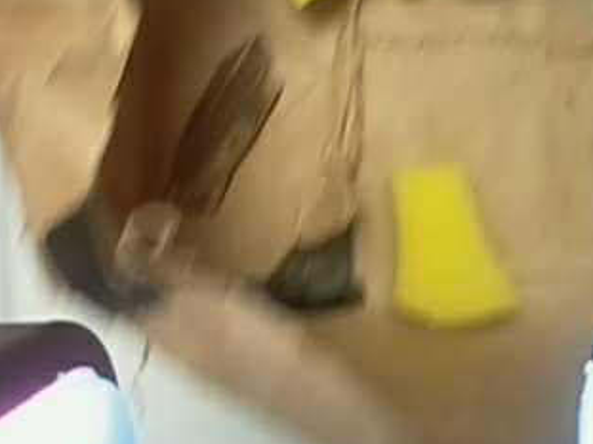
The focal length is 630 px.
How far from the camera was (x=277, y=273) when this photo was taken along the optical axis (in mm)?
252

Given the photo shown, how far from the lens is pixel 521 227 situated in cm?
24.4

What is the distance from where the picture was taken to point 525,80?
240 millimetres

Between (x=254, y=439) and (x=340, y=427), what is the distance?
0.140 meters

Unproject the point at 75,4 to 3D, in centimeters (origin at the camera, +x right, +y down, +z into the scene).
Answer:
(-5.5, -5.3, 15.2)

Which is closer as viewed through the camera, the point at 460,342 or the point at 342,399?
the point at 342,399

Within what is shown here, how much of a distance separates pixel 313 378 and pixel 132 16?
0.098 m

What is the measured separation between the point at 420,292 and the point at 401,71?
88mm

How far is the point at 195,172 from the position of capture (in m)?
0.253

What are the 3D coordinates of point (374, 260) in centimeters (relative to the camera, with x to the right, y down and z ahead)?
(3.0, 1.5, 25.0)

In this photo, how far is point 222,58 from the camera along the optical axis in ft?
0.821

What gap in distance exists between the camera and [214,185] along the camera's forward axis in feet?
0.828

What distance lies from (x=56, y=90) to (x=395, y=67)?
141 mm

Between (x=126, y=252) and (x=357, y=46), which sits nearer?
(x=126, y=252)

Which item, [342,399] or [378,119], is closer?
[342,399]

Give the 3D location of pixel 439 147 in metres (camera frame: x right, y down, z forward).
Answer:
(0.056, -0.029, 0.246)

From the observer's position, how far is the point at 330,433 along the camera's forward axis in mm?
132

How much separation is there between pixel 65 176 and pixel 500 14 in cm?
18.1

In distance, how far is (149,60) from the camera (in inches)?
9.95

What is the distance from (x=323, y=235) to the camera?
0.806 ft

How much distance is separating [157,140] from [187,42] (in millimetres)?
41
